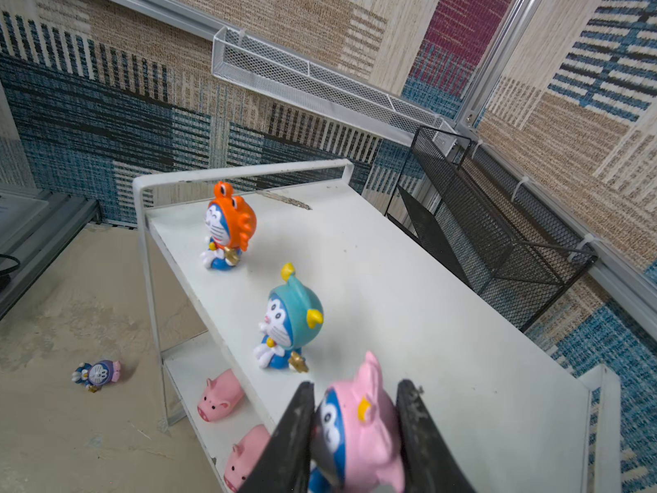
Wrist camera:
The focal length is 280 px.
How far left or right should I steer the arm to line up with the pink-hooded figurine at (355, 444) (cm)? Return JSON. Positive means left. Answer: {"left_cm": -0.1}
